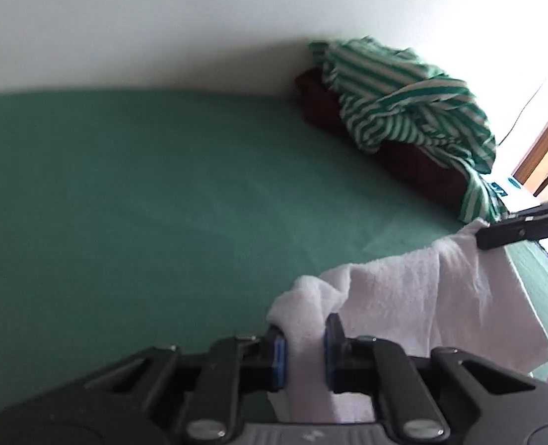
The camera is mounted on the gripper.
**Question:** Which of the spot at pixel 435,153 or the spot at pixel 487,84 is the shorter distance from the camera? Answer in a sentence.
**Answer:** The spot at pixel 435,153 is closer to the camera.

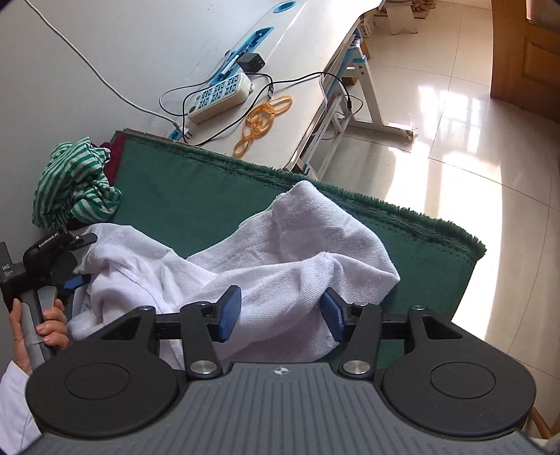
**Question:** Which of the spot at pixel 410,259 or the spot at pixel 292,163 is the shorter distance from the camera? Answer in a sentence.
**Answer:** The spot at pixel 410,259 is closer to the camera.

